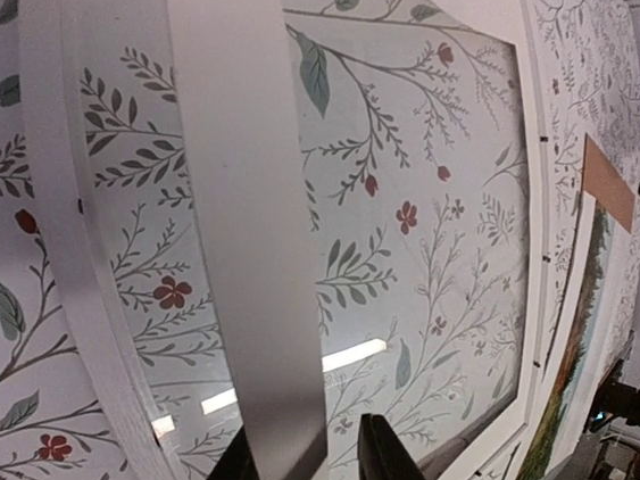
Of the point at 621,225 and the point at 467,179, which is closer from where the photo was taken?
the point at 467,179

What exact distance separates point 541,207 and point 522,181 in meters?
0.031

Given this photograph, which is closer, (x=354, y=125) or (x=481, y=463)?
(x=354, y=125)

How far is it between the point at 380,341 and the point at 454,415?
0.396 feet

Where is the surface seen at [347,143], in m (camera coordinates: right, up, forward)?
(0.013, 0.046, 0.181)

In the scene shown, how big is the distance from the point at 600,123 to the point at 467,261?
32.6 centimetres

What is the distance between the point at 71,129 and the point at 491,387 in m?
0.339

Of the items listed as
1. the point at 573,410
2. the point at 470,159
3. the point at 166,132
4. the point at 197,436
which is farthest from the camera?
the point at 573,410

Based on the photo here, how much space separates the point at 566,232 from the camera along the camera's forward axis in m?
0.340

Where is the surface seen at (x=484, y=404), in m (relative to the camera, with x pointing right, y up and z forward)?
(0.142, -0.142, 0.294)

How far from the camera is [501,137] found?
25.1cm

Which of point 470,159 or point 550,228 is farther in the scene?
point 550,228

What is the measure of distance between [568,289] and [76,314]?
0.428 m

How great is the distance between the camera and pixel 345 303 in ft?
0.633

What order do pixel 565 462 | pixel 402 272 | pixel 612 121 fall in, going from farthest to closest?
pixel 565 462
pixel 612 121
pixel 402 272

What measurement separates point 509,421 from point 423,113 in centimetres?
31.2

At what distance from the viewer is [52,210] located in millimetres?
107

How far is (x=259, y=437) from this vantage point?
2.84 inches

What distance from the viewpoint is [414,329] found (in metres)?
0.224

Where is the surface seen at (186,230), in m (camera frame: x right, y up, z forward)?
(-0.052, 0.004, 0.146)

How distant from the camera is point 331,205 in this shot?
0.593 ft

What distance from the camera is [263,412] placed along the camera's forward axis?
7.3cm

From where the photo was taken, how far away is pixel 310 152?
17.1 centimetres
